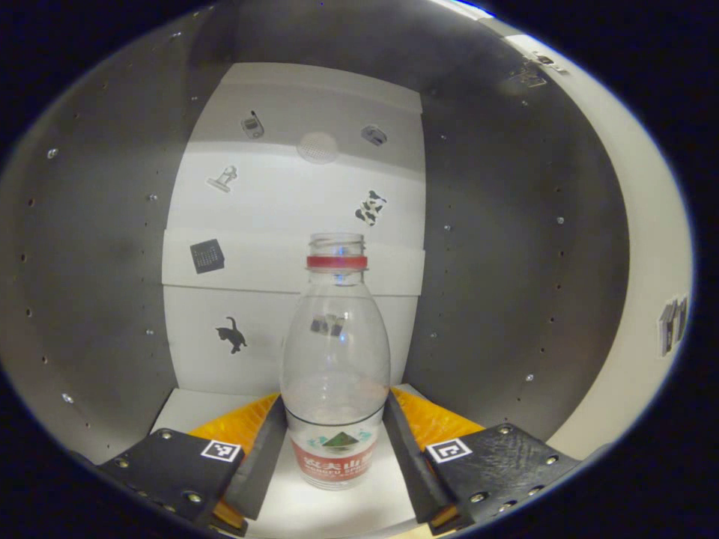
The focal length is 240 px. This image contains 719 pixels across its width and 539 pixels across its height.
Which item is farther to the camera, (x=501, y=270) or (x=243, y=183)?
(x=243, y=183)

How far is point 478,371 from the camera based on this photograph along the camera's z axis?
0.231 m

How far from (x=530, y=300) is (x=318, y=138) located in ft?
1.139

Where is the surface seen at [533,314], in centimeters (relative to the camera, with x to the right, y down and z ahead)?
(16.7, 4.6, 18.0)

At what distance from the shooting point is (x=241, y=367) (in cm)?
26.9

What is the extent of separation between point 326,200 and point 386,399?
0.892ft

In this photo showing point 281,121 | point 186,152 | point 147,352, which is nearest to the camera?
point 147,352

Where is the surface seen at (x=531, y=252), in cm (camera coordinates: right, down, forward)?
(16.8, -1.9, 18.9)

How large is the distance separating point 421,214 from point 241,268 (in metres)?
0.277

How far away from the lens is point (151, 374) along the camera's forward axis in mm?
165

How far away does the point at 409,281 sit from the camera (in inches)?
14.01

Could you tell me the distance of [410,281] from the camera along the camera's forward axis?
0.357m

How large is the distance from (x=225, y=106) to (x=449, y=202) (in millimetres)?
368

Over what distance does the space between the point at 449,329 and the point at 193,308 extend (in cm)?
33.1

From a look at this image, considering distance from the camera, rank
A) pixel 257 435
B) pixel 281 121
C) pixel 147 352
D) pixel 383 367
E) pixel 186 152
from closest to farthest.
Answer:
pixel 257 435 < pixel 383 367 < pixel 147 352 < pixel 186 152 < pixel 281 121

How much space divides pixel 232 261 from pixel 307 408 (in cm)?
22.4

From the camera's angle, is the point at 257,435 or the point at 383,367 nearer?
the point at 257,435

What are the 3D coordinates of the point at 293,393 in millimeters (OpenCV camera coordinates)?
(-32, 72, 104)

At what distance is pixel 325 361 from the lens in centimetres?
10.2

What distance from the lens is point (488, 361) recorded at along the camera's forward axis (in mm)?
222

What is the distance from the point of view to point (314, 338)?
0.104 metres

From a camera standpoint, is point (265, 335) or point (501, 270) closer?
point (501, 270)

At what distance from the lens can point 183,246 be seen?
232mm
